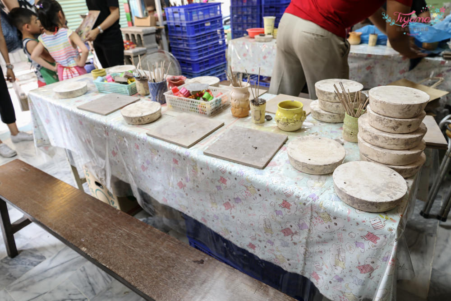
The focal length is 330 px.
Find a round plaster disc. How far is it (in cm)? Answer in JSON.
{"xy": [368, 186], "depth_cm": 91.3}
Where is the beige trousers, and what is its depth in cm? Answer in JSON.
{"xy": [306, 57], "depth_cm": 159.5}
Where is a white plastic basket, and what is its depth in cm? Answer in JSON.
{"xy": [200, 104], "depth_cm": 141.4}
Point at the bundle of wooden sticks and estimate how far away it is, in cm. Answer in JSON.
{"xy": [154, 71], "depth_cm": 153.9}
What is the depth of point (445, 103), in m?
1.938
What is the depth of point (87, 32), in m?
2.336
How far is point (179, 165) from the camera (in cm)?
122.5
